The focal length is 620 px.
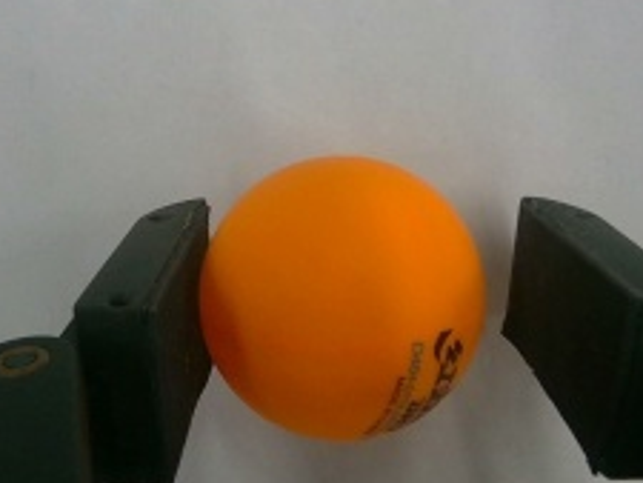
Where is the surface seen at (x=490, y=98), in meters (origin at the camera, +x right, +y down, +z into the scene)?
(0.030, -0.026, 0.112)

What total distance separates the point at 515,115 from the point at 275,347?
65 millimetres

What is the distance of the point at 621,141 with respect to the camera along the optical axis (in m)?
0.112

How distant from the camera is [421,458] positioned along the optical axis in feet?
0.350

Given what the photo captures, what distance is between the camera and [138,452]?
0.234 ft

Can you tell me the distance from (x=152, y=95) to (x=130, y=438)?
2.54 inches

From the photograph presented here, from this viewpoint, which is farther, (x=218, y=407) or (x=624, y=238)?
(x=218, y=407)

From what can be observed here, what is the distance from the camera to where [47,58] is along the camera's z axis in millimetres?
113

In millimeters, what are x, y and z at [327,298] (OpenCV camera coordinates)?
(1, 7, 74)

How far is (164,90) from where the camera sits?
4.42 inches

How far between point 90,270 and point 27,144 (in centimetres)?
2.6

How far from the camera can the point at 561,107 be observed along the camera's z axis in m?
0.112

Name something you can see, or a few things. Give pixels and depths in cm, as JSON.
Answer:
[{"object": "orange ping-pong ball", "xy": [344, 295], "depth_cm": 7.4}]

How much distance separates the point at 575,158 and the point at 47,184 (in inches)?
3.72

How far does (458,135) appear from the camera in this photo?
112 mm

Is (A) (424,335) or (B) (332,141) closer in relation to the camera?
(A) (424,335)

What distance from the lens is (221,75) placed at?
0.369ft
